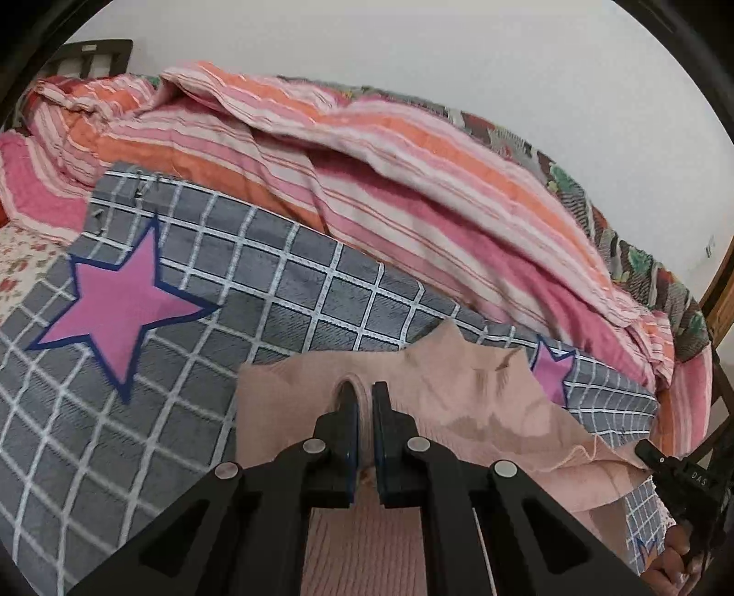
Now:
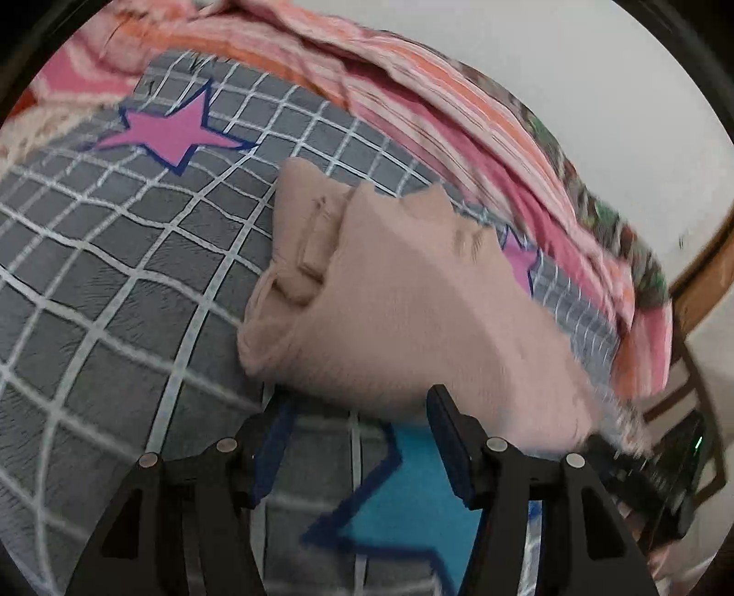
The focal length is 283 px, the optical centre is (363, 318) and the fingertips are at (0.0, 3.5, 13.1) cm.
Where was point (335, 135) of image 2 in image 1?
[312, 277]
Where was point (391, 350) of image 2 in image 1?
out of view
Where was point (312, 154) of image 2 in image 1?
[287, 310]
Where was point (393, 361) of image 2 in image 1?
out of view
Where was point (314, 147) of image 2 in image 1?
[288, 300]
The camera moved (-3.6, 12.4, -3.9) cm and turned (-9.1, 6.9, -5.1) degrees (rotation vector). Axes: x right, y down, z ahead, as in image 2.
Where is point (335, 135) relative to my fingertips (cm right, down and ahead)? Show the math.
Same point in image 1: (312, 277)
Lens distortion: too large to triangulate
Estimated depth ≈ 25.9 cm
Right of the camera ≈ -3.0 cm
Down from the camera ≈ -20.0 cm
From the fingertips = (right, down, depth) - fingertips = (-3.0, -20.0, 25.9) - (0.0, 3.5, 13.1) = (-3.0, -23.5, 12.8) cm
Between the fingers? no
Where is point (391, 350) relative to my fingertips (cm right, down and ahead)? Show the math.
Same point in image 1: out of view, so can't triangulate
Estimated depth ≈ 12.1 cm
Right of the camera = (x - centre x) * depth / focal length = (391 - 363) * 12.1 / 283 = 1.2 cm
Down from the camera = (y - centre y) * depth / focal length = (350 - 318) * 12.1 / 283 = 1.4 cm
From the fingertips = (right, down, depth) - fingertips = (1.2, 1.4, 12.1) - (0.0, 3.5, 13.1) = (1.2, -2.1, -1.0) cm
Between the fingers? no
